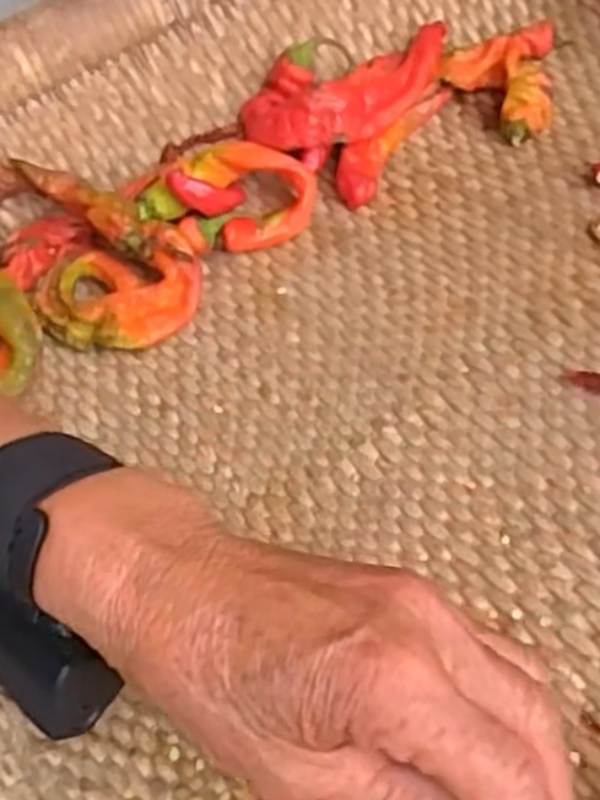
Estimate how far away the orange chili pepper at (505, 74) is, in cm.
54.0
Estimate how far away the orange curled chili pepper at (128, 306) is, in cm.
44.8
